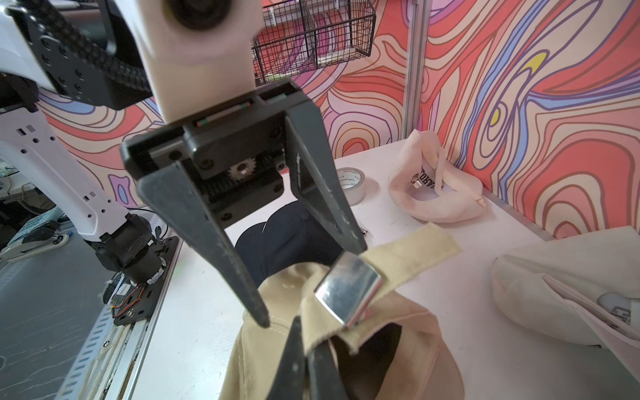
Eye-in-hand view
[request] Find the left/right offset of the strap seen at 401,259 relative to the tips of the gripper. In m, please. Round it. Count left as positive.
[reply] -0.04
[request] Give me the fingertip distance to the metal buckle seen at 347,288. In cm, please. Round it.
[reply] 3
